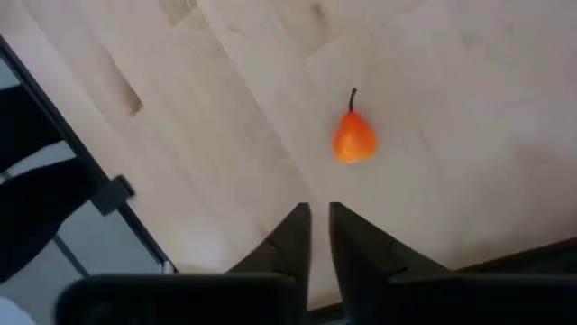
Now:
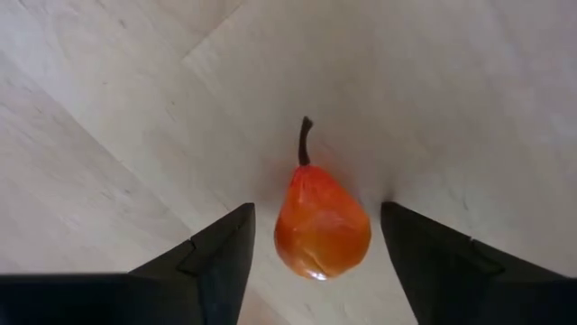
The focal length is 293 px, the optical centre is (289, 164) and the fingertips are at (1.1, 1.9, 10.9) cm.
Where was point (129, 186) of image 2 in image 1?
[261, 121]
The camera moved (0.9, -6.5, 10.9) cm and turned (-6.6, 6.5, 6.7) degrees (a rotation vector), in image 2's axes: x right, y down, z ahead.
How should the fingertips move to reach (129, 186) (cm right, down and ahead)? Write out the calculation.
In image 1: (261, 121)
Lens distortion: small
With the camera's turn undone = (261, 121) rotated by (6.6, -6.5, -6.7) degrees = (219, 90)
Parallax in y = 90 - 186 = -96 px
Pixels from centre = 90 - 164 = -74 px
Depth = (focal length × move down - pixels from centre × move ahead) / parallax = (293 × (-6.5) - (-74) × 10.9) / (-96) = (-1904.5 - (-806.6)) / (-96) = -1097.9 / (-96) = 11.4 cm
Right of the camera = (x - centre x) × depth / focal length = (129 - 289) × 11.4 / 293 = -6.2 cm
Down from the camera = (y - centre y) × depth / focal length = (186 - 164) × 11.4 / 293 = 0.9 cm
Offset = (right, down, depth) - fingertips = (-6.2, 0.9, 11.4) - (1.1, 1.9, 10.9) = (-7.3, -1.0, 0.5) cm
If I closed now, would that point be between the fingertips? no
